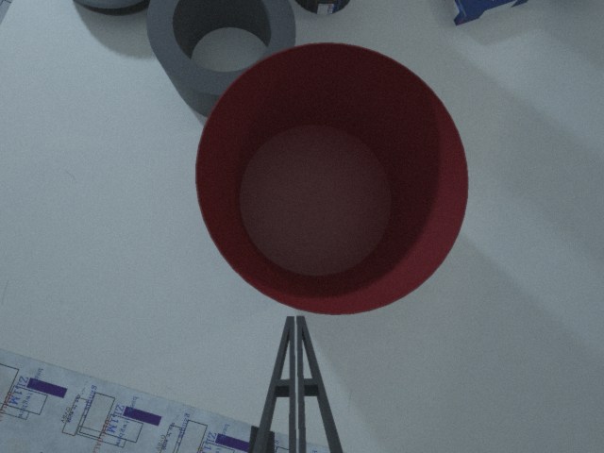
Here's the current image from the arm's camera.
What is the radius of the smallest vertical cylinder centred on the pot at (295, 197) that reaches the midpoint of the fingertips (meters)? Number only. 0.082
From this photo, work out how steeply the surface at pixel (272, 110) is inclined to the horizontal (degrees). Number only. 80
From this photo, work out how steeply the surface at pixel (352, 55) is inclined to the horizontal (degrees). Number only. 83
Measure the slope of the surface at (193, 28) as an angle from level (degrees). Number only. 90
